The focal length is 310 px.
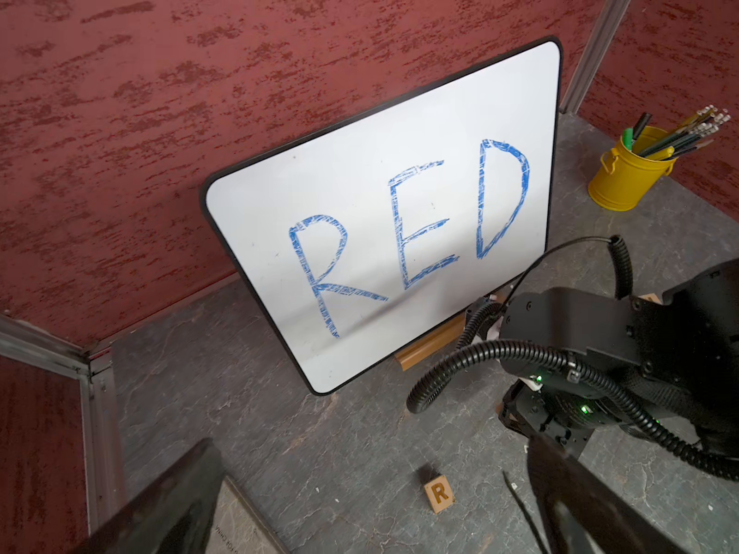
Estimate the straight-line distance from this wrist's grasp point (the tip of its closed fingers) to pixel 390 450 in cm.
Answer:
38.5

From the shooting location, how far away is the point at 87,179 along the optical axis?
0.385m

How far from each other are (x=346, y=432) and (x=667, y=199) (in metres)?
0.746

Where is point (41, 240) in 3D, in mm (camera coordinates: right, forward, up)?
(-424, 407, 45)

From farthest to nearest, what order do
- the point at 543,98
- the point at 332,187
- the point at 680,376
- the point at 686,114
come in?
1. the point at 686,114
2. the point at 543,98
3. the point at 332,187
4. the point at 680,376

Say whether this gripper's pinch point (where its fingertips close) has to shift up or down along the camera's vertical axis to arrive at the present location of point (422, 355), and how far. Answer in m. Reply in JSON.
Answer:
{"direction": "down", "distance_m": 0.055}

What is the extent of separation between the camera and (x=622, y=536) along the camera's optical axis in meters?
0.059

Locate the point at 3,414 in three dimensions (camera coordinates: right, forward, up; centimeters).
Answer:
(-48.7, 42.1, -17.2)

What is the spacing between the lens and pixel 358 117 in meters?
0.288

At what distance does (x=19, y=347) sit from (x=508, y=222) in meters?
0.737

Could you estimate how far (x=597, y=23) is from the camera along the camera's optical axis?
654mm

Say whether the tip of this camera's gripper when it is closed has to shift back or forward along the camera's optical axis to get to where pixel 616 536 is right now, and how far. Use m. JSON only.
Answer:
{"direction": "back", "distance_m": 0.036}

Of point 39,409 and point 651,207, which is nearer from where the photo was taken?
point 39,409

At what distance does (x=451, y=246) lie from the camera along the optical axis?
1.341 feet

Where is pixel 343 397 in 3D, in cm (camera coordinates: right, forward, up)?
(-4.0, 47.6, -17.2)

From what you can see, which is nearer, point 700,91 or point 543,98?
point 543,98

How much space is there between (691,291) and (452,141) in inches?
9.35

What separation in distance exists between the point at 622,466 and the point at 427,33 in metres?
0.636

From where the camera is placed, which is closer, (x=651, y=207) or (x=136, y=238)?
(x=136, y=238)

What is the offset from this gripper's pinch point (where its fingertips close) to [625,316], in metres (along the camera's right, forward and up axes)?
(0.153, 0.090, 0.027)

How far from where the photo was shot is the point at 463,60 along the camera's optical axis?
1.776 ft

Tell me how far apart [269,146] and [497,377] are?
0.479 m

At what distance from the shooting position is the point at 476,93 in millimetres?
327

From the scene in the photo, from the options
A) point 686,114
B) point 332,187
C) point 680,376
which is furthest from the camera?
point 686,114

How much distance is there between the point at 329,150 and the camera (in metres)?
0.290

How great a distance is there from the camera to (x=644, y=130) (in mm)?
565

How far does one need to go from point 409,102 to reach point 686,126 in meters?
0.500
